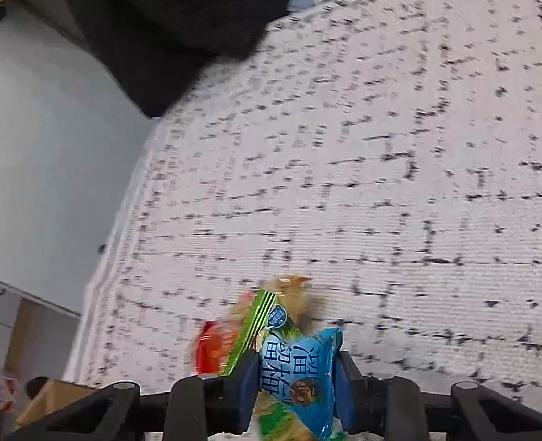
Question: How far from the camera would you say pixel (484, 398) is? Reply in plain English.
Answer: Pixel (484, 398) has a depth from the camera of 74mm.

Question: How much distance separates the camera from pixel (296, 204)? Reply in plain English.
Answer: From the look of it, pixel (296, 204) is 300mm from the camera.

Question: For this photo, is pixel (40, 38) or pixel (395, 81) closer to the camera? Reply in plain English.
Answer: Out of pixel (40, 38) and pixel (395, 81), closest to the camera is pixel (395, 81).

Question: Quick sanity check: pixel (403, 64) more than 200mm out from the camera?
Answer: yes

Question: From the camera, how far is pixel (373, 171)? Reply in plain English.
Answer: The distance from the camera to pixel (373, 171) comes out to 267mm.

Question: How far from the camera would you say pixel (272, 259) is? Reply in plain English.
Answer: From where the picture was taken, pixel (272, 259) is about 294mm away.

